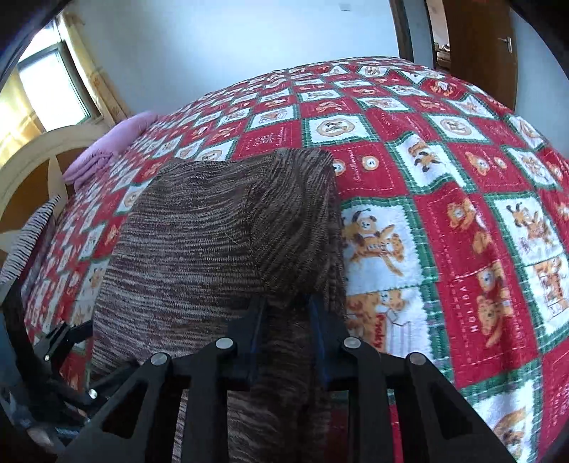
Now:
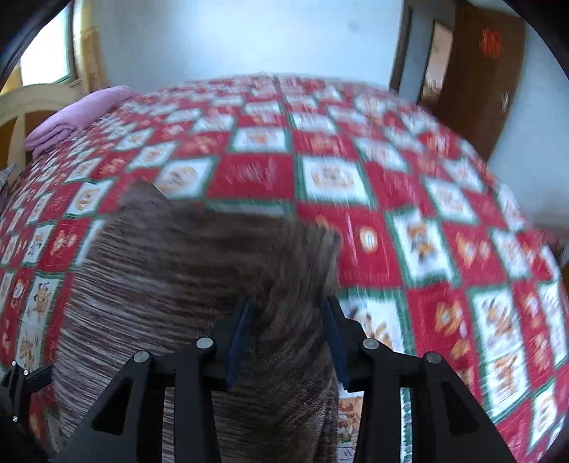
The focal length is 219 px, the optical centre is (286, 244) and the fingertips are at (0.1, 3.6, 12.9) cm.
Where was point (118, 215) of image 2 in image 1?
[154, 182]
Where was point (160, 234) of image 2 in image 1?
[185, 184]
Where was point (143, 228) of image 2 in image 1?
[173, 185]
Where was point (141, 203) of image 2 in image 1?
[171, 170]
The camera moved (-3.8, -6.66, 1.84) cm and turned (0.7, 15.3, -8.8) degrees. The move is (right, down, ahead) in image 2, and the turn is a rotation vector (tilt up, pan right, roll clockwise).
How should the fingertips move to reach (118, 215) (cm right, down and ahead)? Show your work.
Same point in image 1: (154, 182)
Lens distortion: too large to triangulate
Estimated depth ≈ 15.8 cm
Right of the camera ≈ -15.8 cm
Down from the camera ≈ -2.7 cm
Offset = (right, down, depth) − fingertips = (-15.8, -2.7, 15.8) − (0.1, 3.6, 12.9) = (-15.9, -6.3, 2.9) cm
Between the fingers? no
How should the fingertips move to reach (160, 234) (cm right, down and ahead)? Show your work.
Same point in image 1: (185, 184)
Lens distortion: too large to triangulate
Estimated depth ≈ 15.3 cm
Right of the camera ≈ -10.1 cm
Down from the camera ≈ -0.8 cm
Offset = (right, down, depth) − fingertips = (-10.1, -0.8, 15.3) − (0.1, 3.6, 12.9) = (-10.2, -4.4, 2.4) cm
Between the fingers? no
